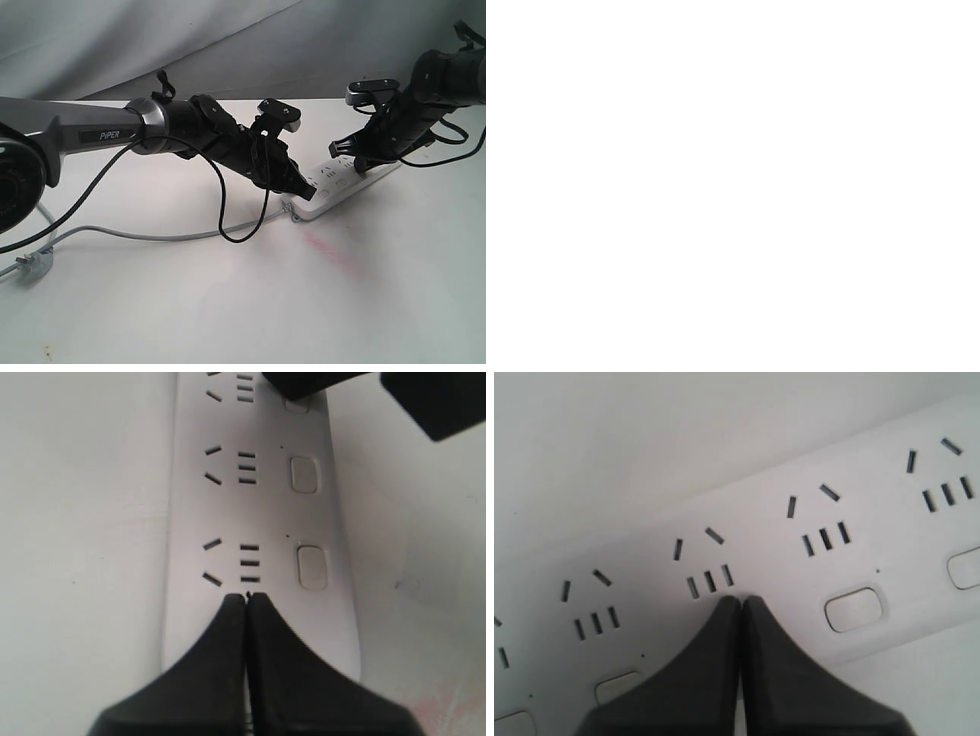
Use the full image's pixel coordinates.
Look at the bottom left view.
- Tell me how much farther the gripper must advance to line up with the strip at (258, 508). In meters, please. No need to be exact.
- 0.04 m
